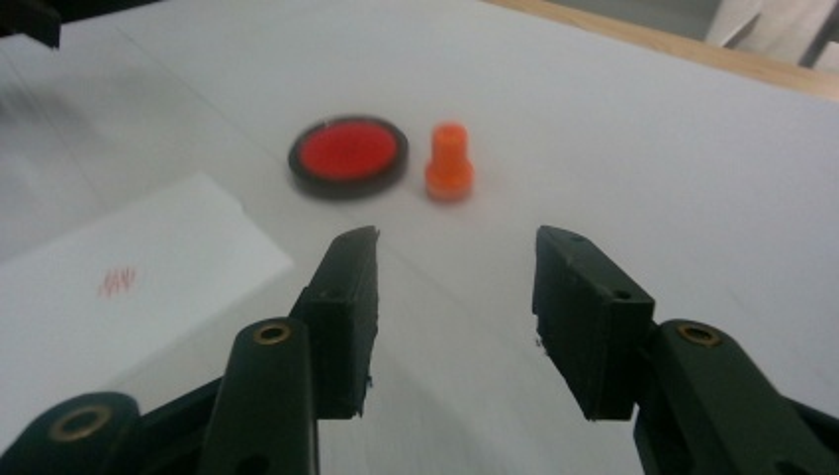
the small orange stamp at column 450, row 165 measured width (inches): 0.9
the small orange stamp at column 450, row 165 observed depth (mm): 218
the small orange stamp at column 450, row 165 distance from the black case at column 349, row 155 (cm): 6.0
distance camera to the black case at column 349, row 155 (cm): 24.1
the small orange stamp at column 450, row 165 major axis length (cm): 4.1
